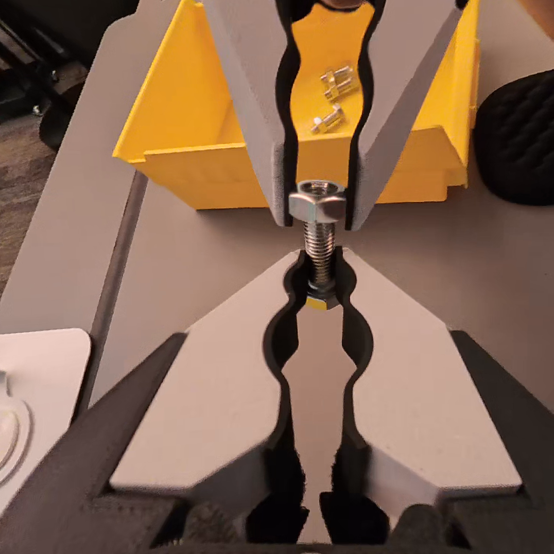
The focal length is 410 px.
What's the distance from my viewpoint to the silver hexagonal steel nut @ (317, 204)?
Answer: Approx. 119 mm
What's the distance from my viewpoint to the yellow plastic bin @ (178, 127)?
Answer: Approx. 448 mm
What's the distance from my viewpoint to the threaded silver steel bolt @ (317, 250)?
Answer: Approx. 131 mm
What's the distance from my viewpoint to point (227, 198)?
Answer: Approx. 420 mm
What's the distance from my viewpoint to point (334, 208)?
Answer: Approx. 121 mm
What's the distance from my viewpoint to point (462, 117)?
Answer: Approx. 311 mm
